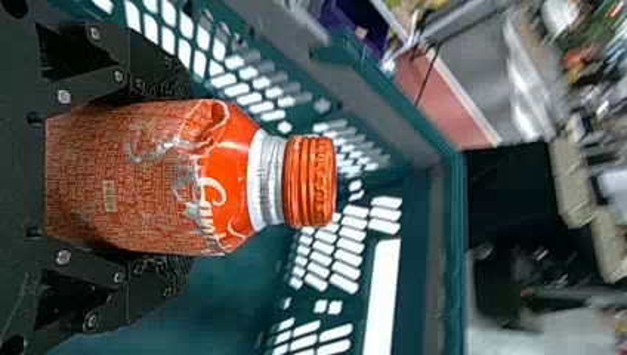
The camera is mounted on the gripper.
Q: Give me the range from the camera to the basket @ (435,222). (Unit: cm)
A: about 28.2 cm
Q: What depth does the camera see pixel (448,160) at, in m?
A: about 0.300 m
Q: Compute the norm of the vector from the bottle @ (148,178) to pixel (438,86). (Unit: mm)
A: about 3155 mm
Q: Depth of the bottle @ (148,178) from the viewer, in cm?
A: about 13.1 cm
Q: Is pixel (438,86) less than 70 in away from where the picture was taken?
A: nope
